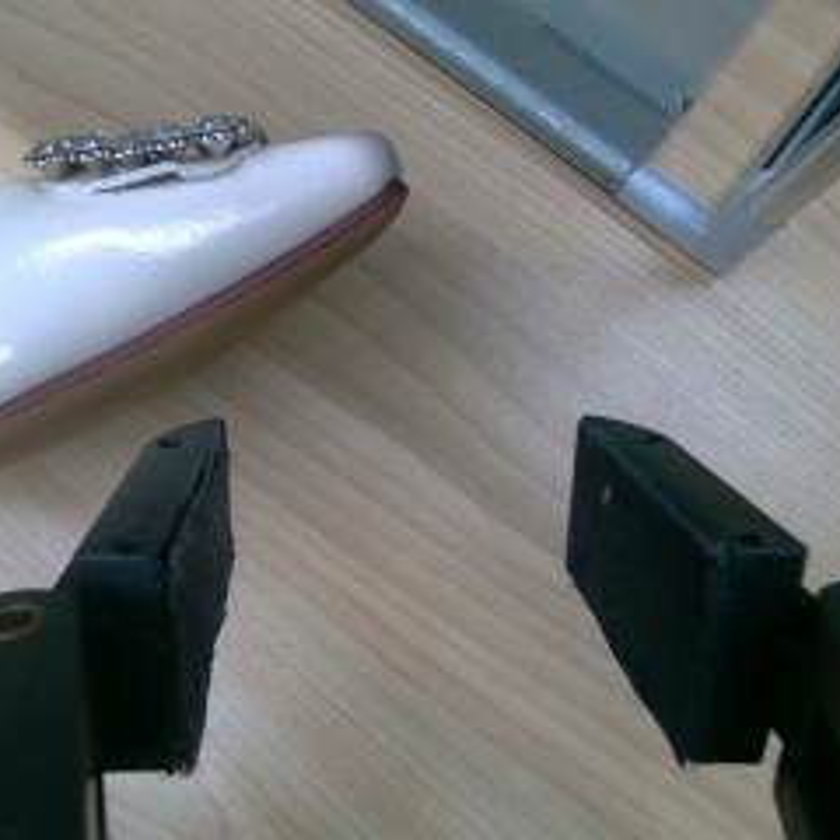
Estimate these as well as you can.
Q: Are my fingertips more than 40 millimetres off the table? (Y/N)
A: Y
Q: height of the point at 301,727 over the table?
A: 0 millimetres
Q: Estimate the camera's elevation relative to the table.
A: 191 millimetres
